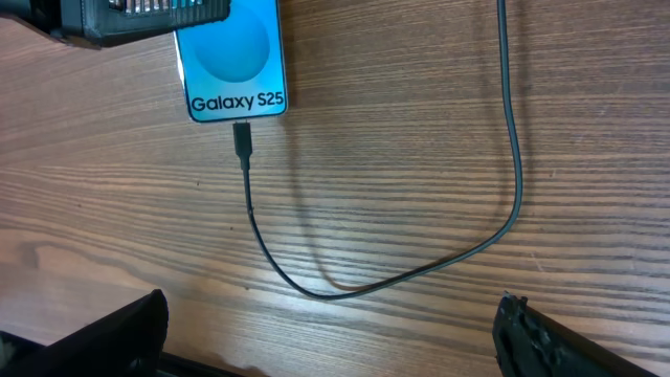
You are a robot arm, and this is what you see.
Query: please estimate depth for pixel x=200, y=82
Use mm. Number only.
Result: 230
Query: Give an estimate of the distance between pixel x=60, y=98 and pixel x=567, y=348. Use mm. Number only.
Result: 483
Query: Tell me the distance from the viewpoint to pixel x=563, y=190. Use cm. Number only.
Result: 20.3
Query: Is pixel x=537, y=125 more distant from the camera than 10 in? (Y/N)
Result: N.
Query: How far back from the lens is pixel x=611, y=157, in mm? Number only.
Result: 189
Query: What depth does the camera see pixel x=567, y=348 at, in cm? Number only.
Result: 6.7
